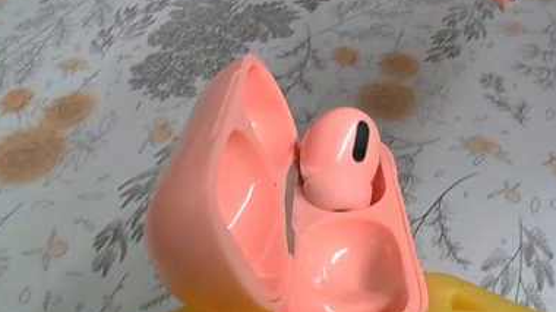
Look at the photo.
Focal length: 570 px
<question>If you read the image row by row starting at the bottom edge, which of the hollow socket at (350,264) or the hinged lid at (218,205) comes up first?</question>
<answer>The hollow socket.</answer>
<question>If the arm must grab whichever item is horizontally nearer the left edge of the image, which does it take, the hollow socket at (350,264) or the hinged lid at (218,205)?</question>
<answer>The hinged lid.</answer>
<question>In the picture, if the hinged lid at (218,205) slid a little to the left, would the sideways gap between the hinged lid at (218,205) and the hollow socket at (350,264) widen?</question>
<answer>Yes.</answer>
